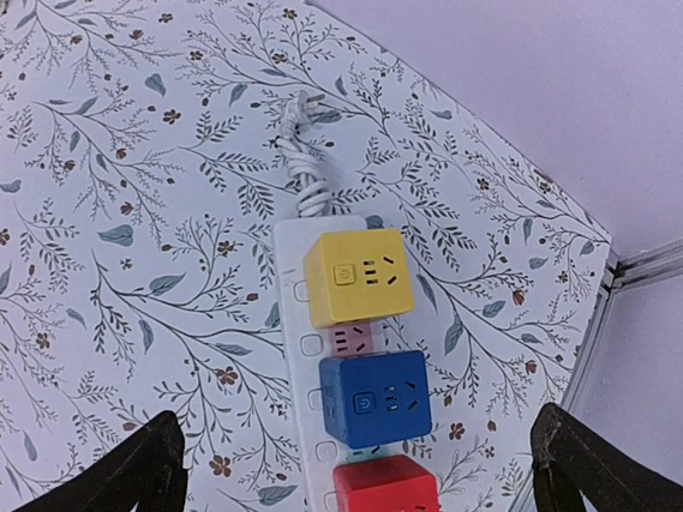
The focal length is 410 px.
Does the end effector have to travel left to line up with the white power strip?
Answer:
Yes.
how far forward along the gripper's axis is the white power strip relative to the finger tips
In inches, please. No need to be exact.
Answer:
7 inches.
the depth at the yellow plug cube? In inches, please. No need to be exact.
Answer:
10 inches.
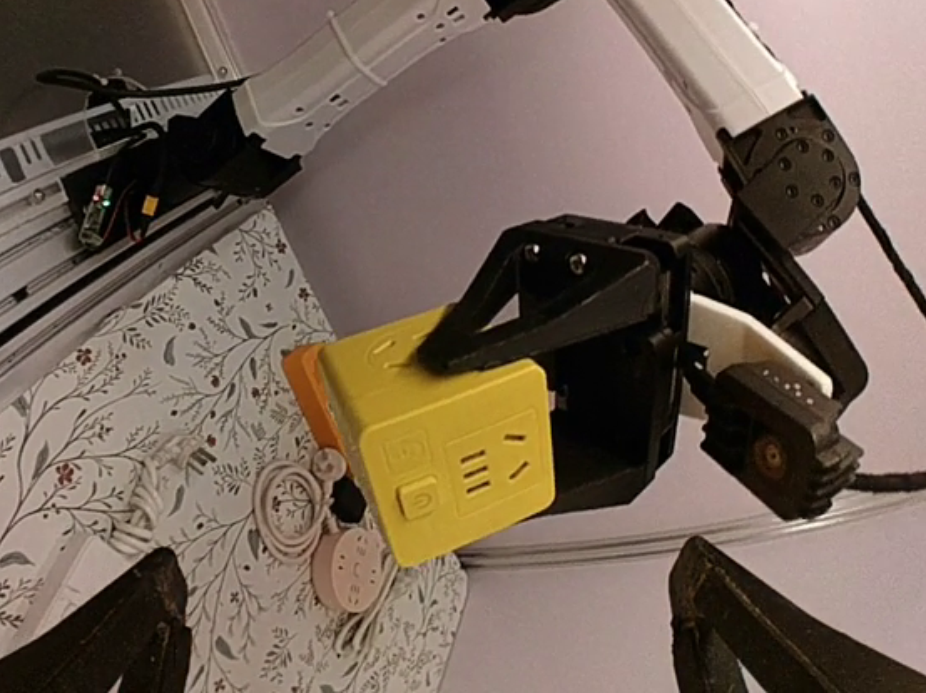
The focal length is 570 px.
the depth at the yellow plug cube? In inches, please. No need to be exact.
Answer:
6 inches.
